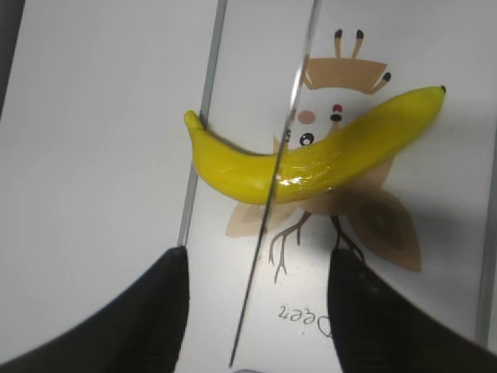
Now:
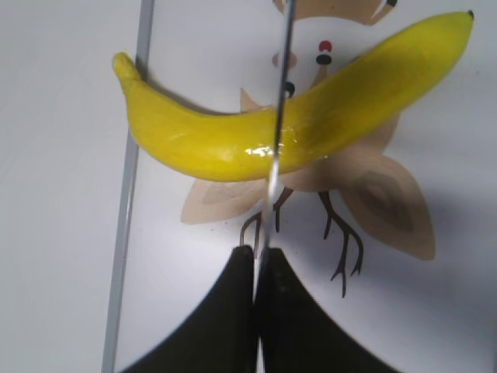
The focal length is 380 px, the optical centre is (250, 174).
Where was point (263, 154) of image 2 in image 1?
[288, 184]
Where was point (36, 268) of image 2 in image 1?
[114, 267]
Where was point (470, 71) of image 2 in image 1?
[447, 128]
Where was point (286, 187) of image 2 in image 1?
[306, 211]
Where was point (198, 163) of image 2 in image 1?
[241, 189]
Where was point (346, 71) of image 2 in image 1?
[349, 127]
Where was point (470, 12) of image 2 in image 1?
[442, 86]
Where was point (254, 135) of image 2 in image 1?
[281, 170]
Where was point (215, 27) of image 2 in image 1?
[257, 93]
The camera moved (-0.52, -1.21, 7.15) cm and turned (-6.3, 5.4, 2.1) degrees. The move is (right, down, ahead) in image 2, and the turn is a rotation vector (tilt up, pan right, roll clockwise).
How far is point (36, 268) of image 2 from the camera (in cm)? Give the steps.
In image 1: (114, 267)
Lens distortion: small
With the camera's turn undone = (114, 267) rotated by (6.3, -5.4, -2.1) degrees = (78, 232)
Parallax in x = 78 - 36 = 42 px
Pixels from centre = 78 - 250 = -172 px
Depth = (focal length * move right - pixels from centre * move ahead) / parallax = (380 * (-0.52) - (-172) * 7.15) / 42 = (-197.6 - (-1229.8)) / 42 = 1032.2 / 42 = 24.6 cm
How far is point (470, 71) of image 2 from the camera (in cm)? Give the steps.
In image 1: (447, 128)
Lens distortion: small
With the camera's turn undone = (447, 128) rotated by (6.3, -5.4, -2.1) degrees = (404, 81)
Parallax in x = 404 - 470 = -66 px
Pixels from centre = 404 - 250 = 154 px
Depth = (focal length * move right - pixels from centre * move ahead) / parallax = (380 * (-0.52) - 154 * 7.15) / (-66) = (-197.6 - 1101.1) / (-66) = -1298.7 / (-66) = 19.7 cm
